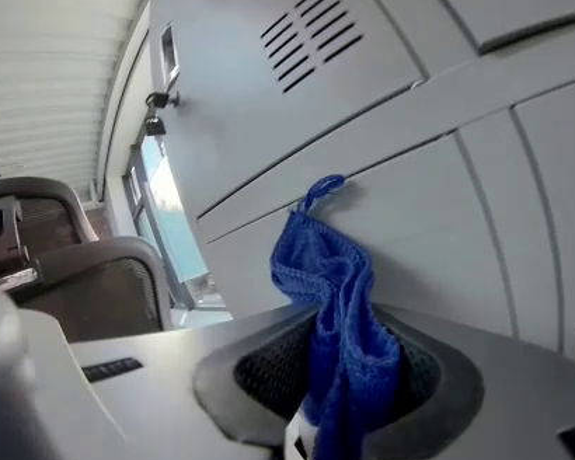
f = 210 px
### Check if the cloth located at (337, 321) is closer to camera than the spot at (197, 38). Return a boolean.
true

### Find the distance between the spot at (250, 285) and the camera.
22.2 cm

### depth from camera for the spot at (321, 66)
10.5 cm

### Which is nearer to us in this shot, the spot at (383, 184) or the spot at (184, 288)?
the spot at (383, 184)

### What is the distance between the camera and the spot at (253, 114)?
15.0 cm

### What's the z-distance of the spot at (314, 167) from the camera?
13.0 cm

